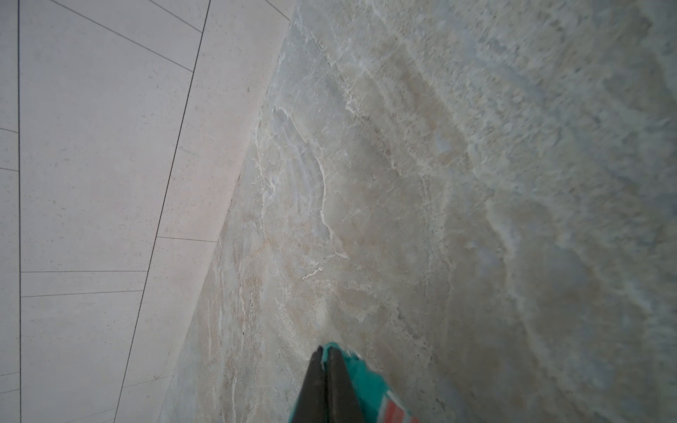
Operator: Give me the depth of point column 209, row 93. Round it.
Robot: 11in
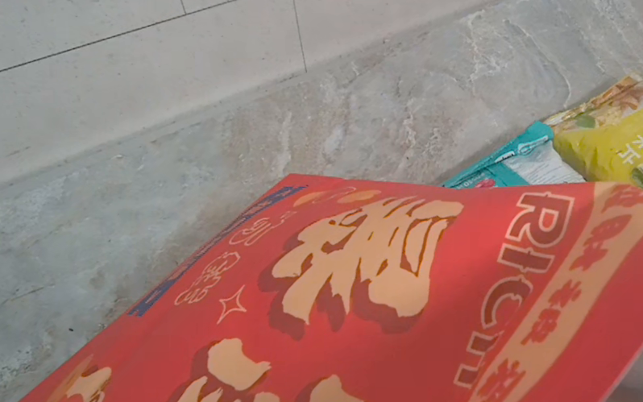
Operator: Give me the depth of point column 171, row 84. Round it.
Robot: 21in
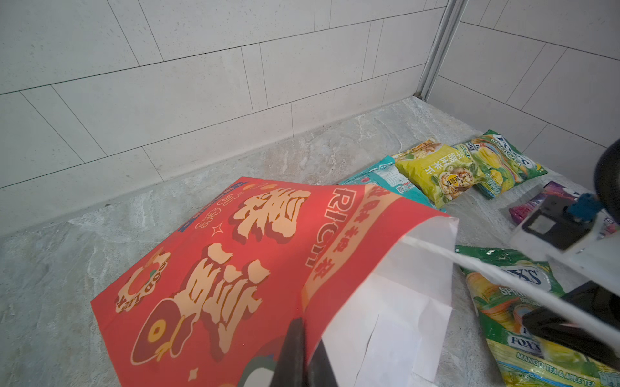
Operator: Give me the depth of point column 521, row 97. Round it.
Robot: 21in
